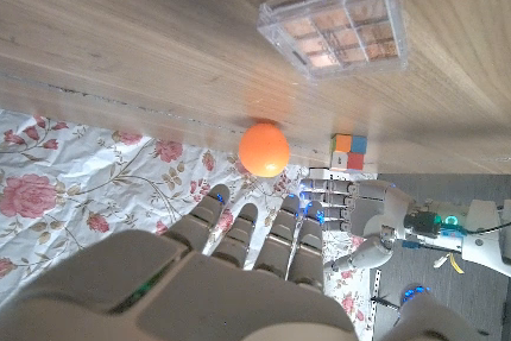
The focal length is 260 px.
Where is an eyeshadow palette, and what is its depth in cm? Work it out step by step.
Location: (333, 27)
Edges: (266, 38), (402, 23)
Span in the image = √((402 - 266)² + (38 - 23)²) = 137 px
Actual span ≈ 7.9 cm
Distance = focal length · actual span / span in the image = 260 · 7.9 / 137 = 15.0 cm
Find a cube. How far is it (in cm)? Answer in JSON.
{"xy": [353, 157], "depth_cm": 41.7}
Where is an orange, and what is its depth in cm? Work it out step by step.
Location: (264, 146)
Edges: (246, 133), (282, 169)
Span in the image = √((282 - 246)² + (169 - 133)²) = 51 px
Actual span ≈ 7.0 cm
Distance = focal length · actual span / span in the image = 260 · 7.0 / 51 = 35.7 cm
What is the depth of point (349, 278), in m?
1.100
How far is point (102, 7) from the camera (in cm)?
16.0
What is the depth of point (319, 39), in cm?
16.3
